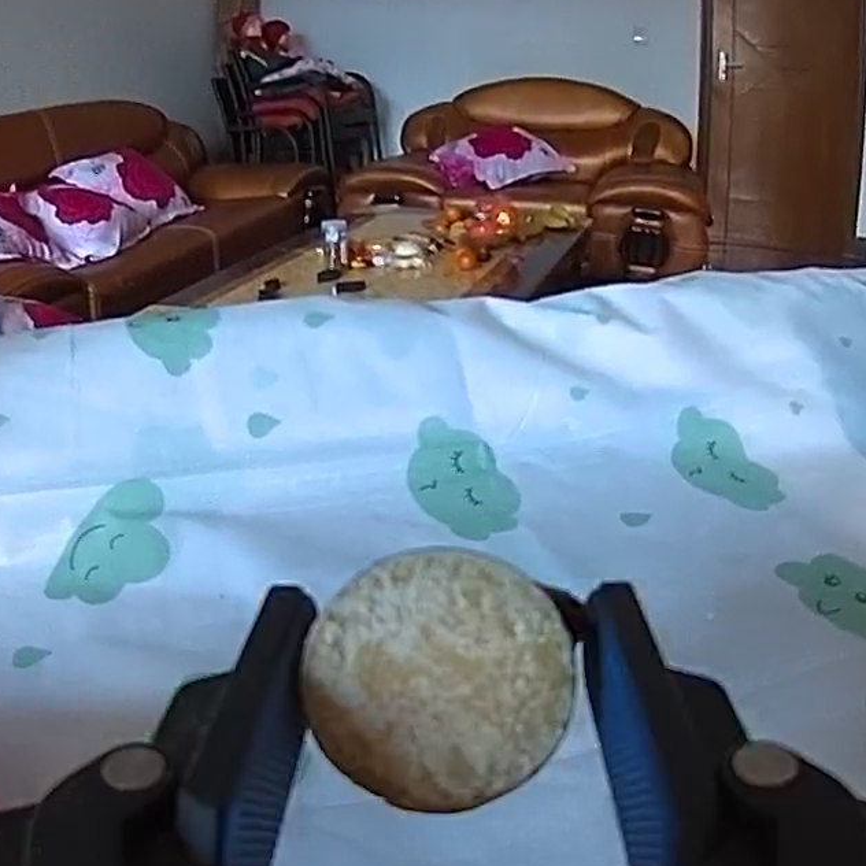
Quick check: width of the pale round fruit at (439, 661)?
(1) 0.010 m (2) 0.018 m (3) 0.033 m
3
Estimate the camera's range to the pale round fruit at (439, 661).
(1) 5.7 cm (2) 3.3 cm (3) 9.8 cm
3
